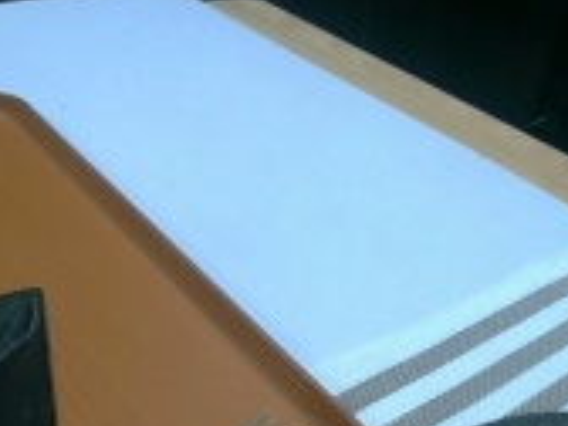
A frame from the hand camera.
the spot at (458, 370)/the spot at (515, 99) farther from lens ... the spot at (515, 99)
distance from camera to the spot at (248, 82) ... 561 millimetres
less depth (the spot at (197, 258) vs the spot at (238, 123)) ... the spot at (197, 258)
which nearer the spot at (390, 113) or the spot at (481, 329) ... the spot at (481, 329)
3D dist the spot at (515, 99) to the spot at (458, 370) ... 1411 millimetres
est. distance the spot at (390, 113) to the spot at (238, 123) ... 114 millimetres
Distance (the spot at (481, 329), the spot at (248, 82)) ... 292 millimetres
